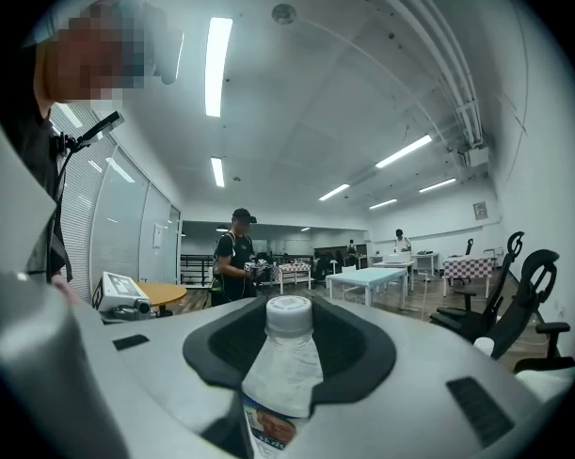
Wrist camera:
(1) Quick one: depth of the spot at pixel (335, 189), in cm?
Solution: 389.7 cm
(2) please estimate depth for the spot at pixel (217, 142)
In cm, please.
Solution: 294.8 cm
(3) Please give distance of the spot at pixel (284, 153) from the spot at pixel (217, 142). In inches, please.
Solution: 68.5 in
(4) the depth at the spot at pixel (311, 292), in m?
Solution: 3.913 m
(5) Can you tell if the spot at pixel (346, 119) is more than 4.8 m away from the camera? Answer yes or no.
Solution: no
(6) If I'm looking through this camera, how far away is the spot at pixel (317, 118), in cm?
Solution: 246.4 cm
